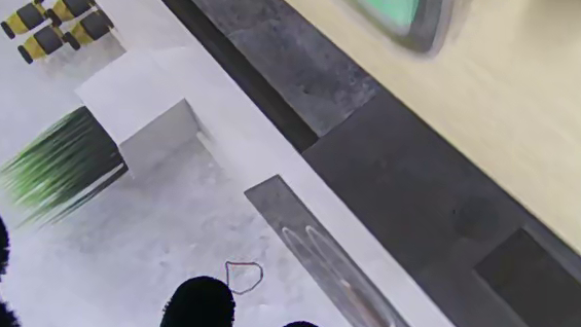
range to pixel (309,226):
0.471 m
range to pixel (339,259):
0.460 m
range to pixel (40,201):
0.509 m
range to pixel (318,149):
0.496 m
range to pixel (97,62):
0.571 m
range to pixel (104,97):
0.536 m
